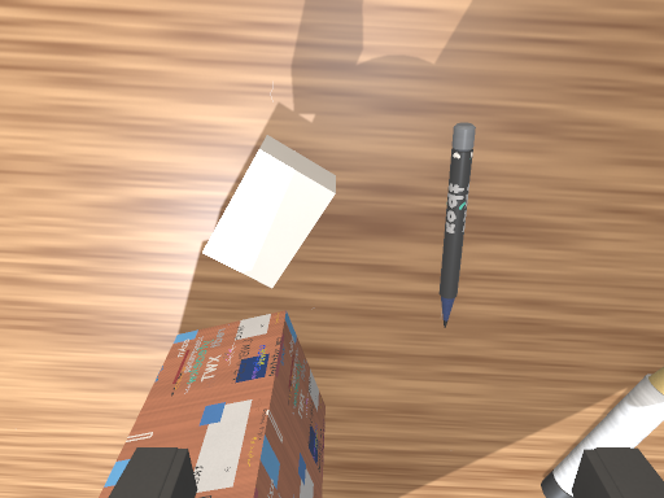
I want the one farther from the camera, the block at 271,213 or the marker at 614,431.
The marker.
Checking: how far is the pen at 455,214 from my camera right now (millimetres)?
179 millimeters.
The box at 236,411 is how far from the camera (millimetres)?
163 millimeters.
